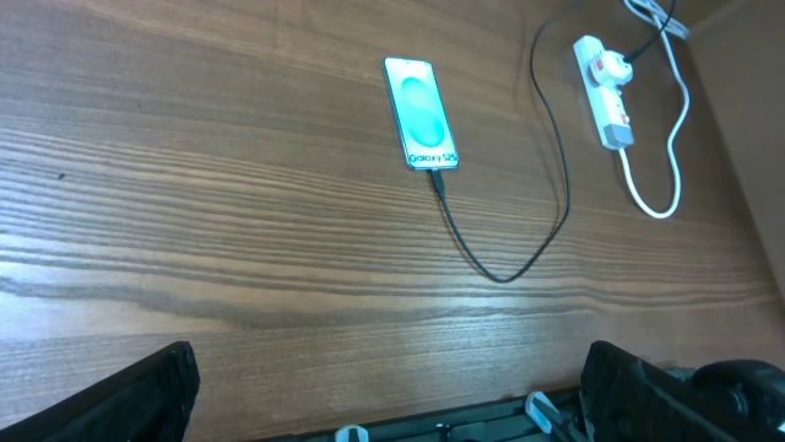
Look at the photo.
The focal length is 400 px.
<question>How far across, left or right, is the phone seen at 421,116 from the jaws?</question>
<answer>33 mm to the right</answer>
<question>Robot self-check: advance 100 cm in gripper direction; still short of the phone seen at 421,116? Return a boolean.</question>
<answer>false</answer>
